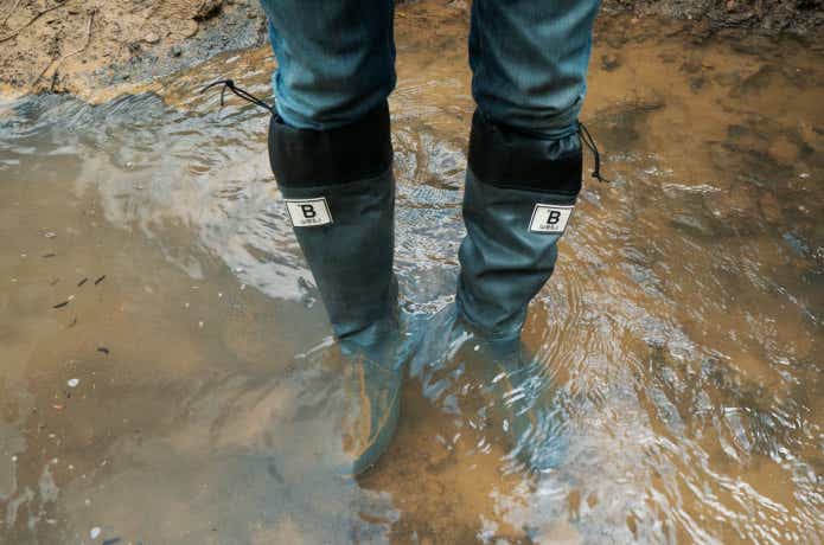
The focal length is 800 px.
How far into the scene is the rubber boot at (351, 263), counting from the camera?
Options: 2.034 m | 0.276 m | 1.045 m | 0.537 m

1.045 m

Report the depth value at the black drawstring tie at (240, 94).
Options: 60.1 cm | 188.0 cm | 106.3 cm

106.3 cm

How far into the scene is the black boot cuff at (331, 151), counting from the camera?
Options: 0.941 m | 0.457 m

0.941 m

